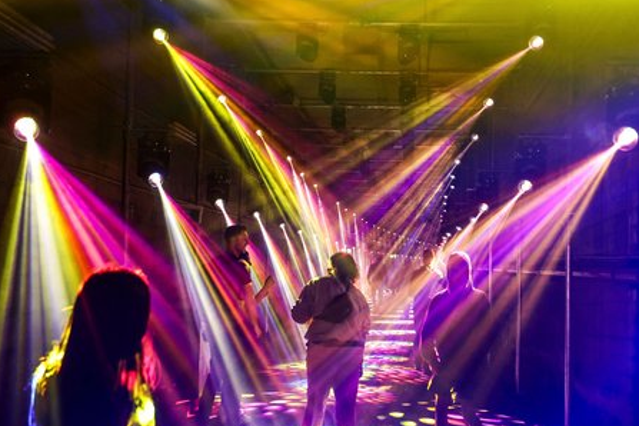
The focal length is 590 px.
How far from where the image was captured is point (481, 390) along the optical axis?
4431 mm

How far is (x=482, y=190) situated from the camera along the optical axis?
1097cm

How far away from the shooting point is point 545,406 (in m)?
6.53

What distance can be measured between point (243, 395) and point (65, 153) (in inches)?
150

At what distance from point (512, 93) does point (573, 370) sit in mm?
5705

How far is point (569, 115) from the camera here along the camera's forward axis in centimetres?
834

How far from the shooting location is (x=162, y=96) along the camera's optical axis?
735cm

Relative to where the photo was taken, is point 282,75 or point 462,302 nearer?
point 462,302

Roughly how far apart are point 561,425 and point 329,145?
1021 centimetres

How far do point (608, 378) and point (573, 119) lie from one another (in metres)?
4.04

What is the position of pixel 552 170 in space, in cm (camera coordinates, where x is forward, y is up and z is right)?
(870, 64, 353)

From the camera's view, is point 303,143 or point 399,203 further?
point 399,203

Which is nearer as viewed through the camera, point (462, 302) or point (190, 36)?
point (462, 302)

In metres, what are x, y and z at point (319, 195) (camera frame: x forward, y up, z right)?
(19.00, 0.56, 0.02)

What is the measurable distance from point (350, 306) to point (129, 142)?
310 centimetres

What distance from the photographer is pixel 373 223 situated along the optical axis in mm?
30431

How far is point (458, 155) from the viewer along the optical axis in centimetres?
1530

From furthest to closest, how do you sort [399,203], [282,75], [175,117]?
1. [399,203]
2. [282,75]
3. [175,117]

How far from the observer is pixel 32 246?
15.2 ft

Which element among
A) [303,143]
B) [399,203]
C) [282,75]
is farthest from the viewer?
[399,203]

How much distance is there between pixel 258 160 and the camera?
1174cm

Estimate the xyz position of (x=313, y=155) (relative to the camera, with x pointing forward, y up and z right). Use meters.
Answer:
(15.49, 1.50, -0.13)

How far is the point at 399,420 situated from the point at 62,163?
4051 mm
